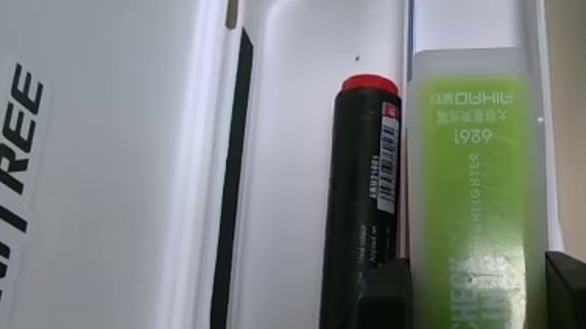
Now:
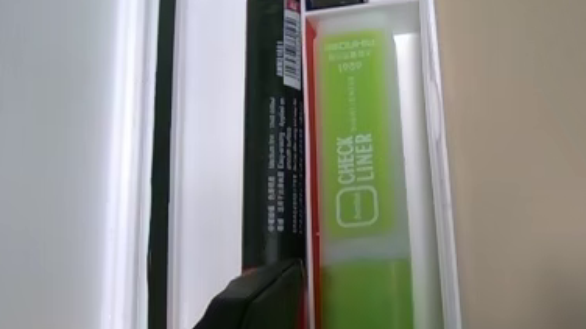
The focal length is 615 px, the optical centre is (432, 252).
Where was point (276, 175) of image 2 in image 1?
hidden
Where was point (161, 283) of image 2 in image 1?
out of view
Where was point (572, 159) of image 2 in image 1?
out of view
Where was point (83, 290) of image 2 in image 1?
out of view
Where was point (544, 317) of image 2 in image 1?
out of view
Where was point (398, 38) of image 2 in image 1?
hidden
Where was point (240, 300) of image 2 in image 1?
on the gripper
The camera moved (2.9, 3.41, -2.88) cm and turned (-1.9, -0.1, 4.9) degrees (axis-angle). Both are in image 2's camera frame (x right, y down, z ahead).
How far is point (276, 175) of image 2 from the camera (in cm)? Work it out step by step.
Same point in image 1: hidden, so can't triangulate
Estimated depth ≈ 17.1 cm
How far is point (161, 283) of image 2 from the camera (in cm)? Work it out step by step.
Same point in image 1: out of view, so can't triangulate
Estimated depth ≈ 17.6 cm
